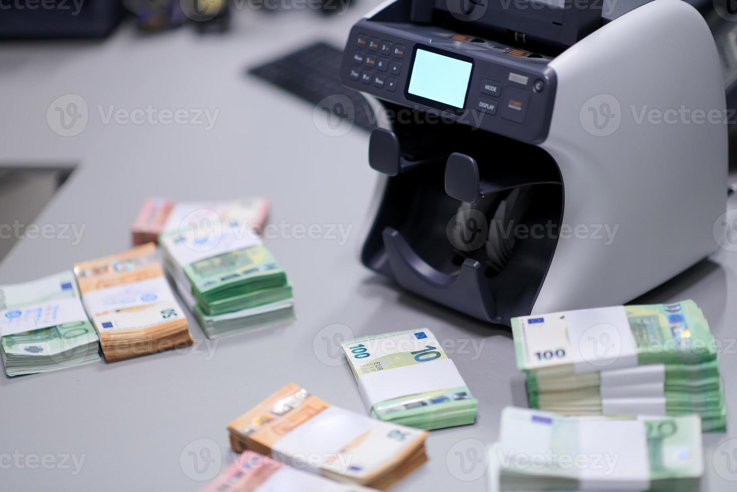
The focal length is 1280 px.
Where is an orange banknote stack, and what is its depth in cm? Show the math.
Pixel: (132, 304)
Opposite edges: (98, 259), (164, 350)
Span in pixels = √((164 - 98)² + (350 - 259)²) = 112 px
Real span ≈ 9.6 cm
Depth = focal length × real span / span in pixels = 1280 × 9.6 / 112 = 109.7 cm
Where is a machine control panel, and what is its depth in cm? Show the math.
Pixel: (451, 78)
Opposite edges: (346, 48), (551, 108)
Span in pixels = √((551 - 346)² + (108 - 48)²) = 214 px
Real span ≈ 16.8 cm
Depth = focal length × real span / span in pixels = 1280 × 16.8 / 214 = 100.5 cm
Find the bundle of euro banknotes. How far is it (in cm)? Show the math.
Pixel: (622, 362)
Opposite edges: (515, 352), (718, 371)
Span in pixels = √((718 - 515)² + (371 - 352)²) = 204 px
Real span ≈ 15.2 cm
Depth = focal length × real span / span in pixels = 1280 × 15.2 / 204 = 95.4 cm
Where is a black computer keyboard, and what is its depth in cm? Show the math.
Pixel: (316, 80)
Opposite edges: (273, 59), (375, 119)
Span in pixels = √((375 - 273)² + (119 - 59)²) = 118 px
Real span ≈ 13.9 cm
Depth = focal length × real span / span in pixels = 1280 × 13.9 / 118 = 150.8 cm
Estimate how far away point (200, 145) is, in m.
1.397
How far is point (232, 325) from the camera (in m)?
1.098
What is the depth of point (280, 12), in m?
1.691
